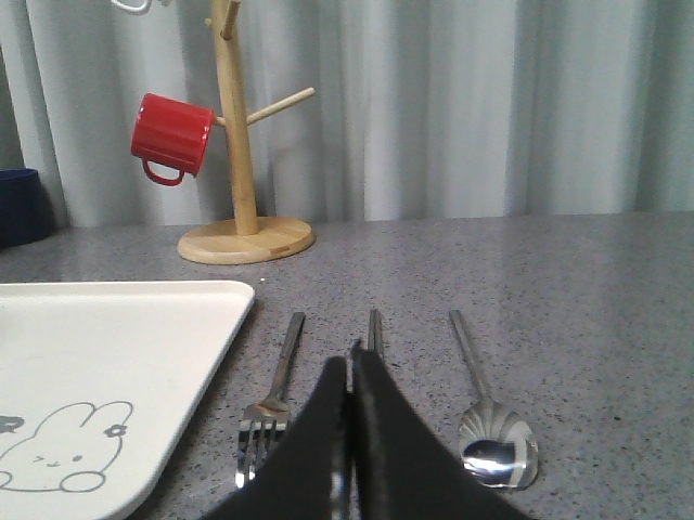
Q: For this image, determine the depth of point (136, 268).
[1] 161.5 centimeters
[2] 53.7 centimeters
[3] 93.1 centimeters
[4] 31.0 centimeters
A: 2
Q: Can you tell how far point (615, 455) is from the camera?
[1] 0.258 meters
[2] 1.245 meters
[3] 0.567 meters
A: 1
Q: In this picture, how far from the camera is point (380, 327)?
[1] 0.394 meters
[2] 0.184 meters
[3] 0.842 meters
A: 1
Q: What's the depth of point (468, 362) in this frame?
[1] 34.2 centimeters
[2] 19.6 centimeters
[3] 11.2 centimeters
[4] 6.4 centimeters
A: 1
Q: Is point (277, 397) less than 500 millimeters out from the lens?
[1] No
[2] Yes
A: 2
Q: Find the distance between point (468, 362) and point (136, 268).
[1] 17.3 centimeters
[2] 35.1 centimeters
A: 2
